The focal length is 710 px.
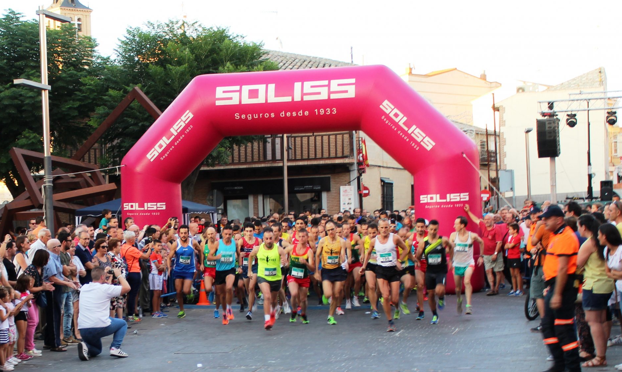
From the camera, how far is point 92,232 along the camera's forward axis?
46.9 feet

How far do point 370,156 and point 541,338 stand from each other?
2635 cm

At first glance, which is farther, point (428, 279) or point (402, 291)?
point (402, 291)

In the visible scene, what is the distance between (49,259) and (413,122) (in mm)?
8109

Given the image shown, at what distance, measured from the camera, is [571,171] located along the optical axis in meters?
49.5

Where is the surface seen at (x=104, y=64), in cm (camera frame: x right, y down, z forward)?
(-846, -495, 2916)

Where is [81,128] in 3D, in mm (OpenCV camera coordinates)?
(-9766, -2442, 30302)

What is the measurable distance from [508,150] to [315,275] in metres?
42.5

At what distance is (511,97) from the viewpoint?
51335 mm

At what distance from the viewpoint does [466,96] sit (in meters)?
57.3

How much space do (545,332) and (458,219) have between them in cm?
510

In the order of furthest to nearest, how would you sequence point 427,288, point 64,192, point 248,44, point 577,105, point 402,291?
point 577,105 → point 248,44 → point 64,192 → point 402,291 → point 427,288

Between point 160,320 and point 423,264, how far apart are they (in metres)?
5.08

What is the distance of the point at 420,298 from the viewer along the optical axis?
12.4 m

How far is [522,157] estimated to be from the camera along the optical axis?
5195 centimetres

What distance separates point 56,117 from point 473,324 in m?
22.7

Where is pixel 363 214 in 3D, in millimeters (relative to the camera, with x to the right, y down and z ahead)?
(1507, 829, 20483)

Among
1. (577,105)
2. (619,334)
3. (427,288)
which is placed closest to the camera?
(619,334)

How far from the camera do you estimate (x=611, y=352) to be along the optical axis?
876 centimetres

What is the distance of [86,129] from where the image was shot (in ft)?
99.6

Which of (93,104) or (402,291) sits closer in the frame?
(402,291)

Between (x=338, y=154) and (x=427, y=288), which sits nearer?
(x=427, y=288)

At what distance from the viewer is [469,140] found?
1509 cm
